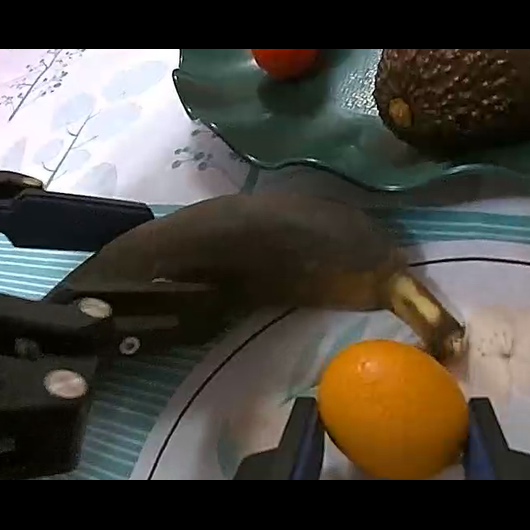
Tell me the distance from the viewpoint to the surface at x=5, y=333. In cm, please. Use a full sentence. Relative to the camera, the surface at x=5, y=333 sits at a depth of 9.1cm.
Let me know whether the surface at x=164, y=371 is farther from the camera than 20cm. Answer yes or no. no
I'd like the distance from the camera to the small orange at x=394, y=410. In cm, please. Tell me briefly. The depth of the small orange at x=394, y=410 is 10.1cm.
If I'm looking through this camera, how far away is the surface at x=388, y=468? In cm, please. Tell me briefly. The surface at x=388, y=468 sits 10.3cm from the camera.
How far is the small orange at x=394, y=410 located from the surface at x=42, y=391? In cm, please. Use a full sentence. The actual distance between the small orange at x=394, y=410 and the surface at x=42, y=391 is close to 7.0cm.
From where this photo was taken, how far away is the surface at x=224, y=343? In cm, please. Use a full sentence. The distance from the camera to the surface at x=224, y=343 is 16.2cm.
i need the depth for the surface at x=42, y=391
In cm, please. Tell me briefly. The surface at x=42, y=391 is at a depth of 7.9cm.
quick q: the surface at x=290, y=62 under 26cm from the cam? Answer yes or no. yes
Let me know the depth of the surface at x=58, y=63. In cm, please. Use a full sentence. The surface at x=58, y=63 has a depth from the camera of 34.7cm.
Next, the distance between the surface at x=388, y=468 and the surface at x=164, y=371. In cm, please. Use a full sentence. As the crow flies, the surface at x=388, y=468 to the surface at x=164, y=371 is 8.7cm.
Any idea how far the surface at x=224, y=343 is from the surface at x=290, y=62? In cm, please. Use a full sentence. The surface at x=224, y=343 and the surface at x=290, y=62 sit about 12.1cm from each other.
